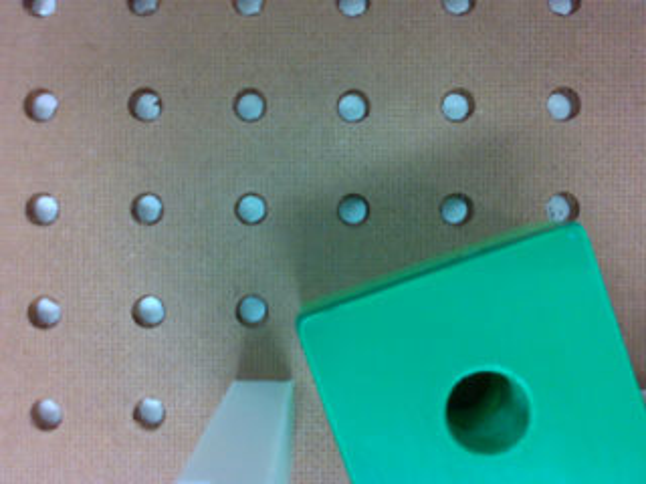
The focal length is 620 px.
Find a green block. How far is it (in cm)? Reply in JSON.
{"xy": [475, 366], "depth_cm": 12.1}
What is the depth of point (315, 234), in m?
0.152
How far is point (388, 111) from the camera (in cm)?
15.1
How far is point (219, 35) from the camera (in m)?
0.150
